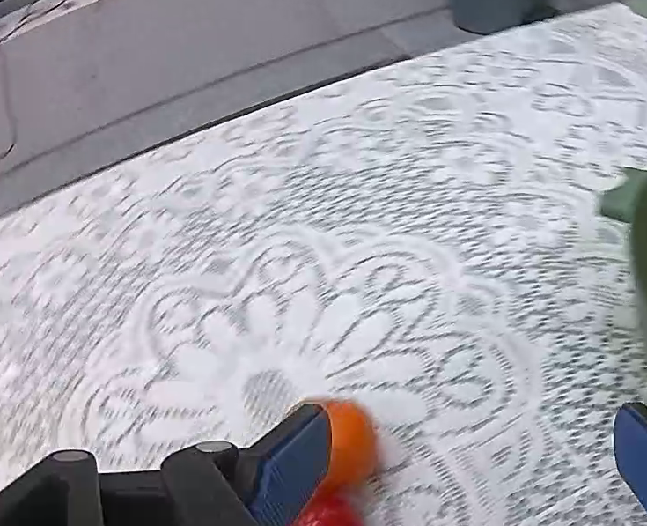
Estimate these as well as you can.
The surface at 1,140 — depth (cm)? 146
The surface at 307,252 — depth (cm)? 40
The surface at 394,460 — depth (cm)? 29
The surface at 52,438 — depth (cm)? 34
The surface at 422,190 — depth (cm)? 42
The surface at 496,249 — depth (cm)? 37
